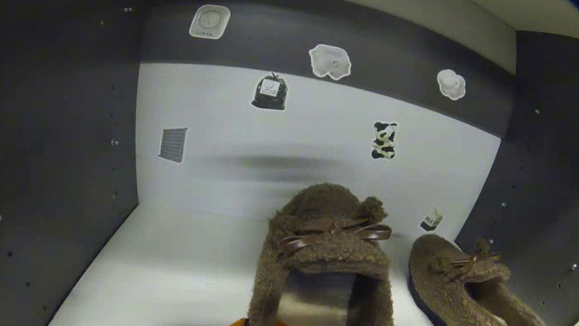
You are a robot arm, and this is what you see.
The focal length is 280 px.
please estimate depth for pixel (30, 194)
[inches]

4.5 inches

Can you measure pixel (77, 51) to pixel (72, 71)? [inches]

0.7 inches

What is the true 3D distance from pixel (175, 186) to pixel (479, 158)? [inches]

16.6 inches

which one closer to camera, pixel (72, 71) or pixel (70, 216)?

pixel (72, 71)

